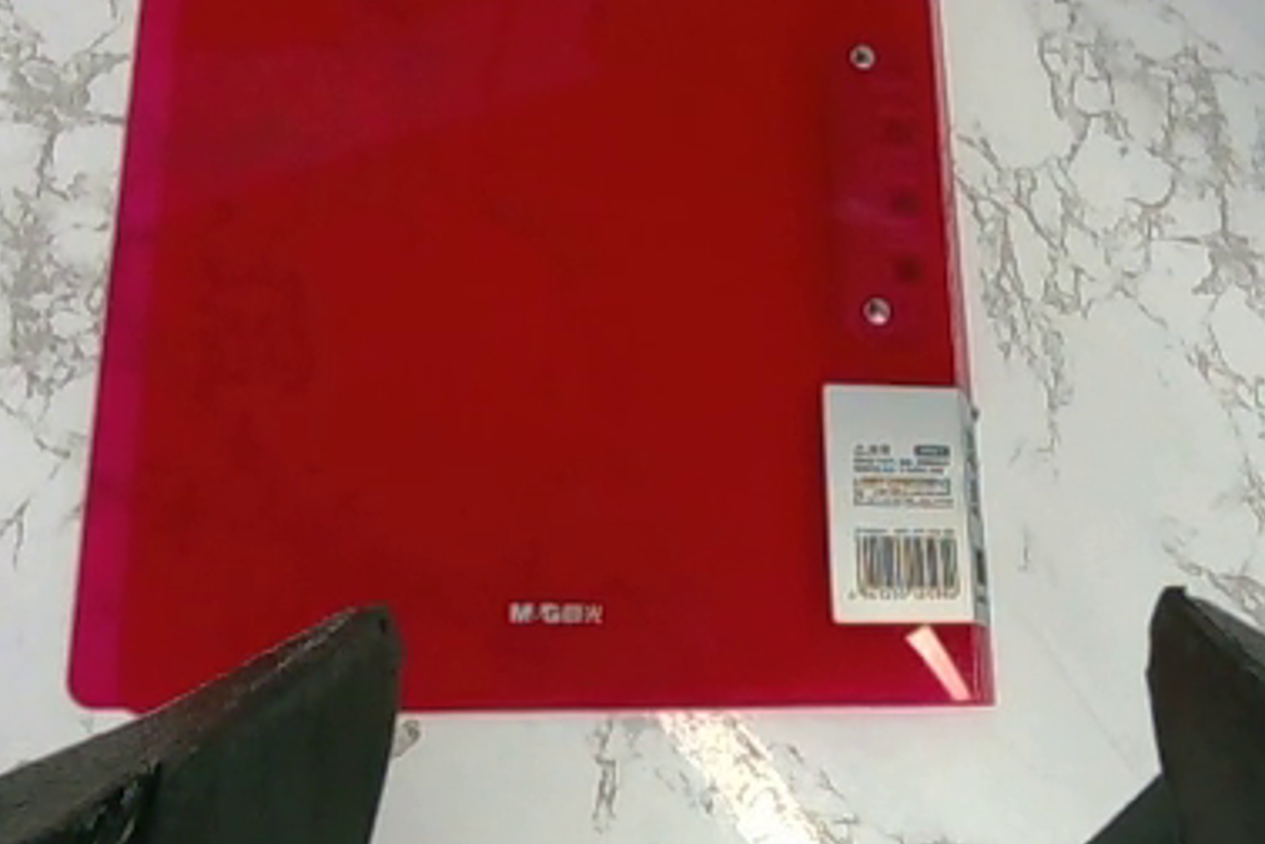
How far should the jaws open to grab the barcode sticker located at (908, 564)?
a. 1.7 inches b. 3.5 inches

a

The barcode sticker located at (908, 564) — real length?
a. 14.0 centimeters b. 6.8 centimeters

b

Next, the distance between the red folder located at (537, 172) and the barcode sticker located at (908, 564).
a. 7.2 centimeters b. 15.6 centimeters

b

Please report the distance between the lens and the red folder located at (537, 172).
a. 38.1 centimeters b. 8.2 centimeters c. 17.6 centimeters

a

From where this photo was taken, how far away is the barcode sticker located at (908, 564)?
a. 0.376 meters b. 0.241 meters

a

